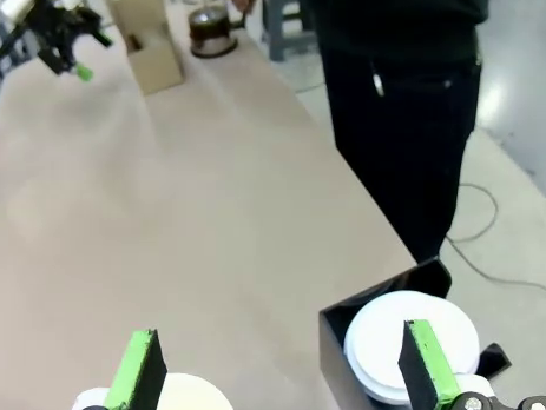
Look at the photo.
The estimated depth of the point at (474, 186) from the camera is 168.4 centimeters.
The estimated depth of the point at (492, 86) from the camera is 212.1 centimeters.
The estimated depth of the point at (537, 312) from the camera is 129.1 centimeters.
The estimated depth of the point at (456, 331) from the camera is 29.6 centimeters.
The estimated depth of the point at (65, 256) from the camera is 55.4 centimeters.
The estimated depth of the point at (283, 286) from the camera is 48.9 centimeters.
The estimated depth of the point at (112, 57) from the camera is 89.8 centimeters.
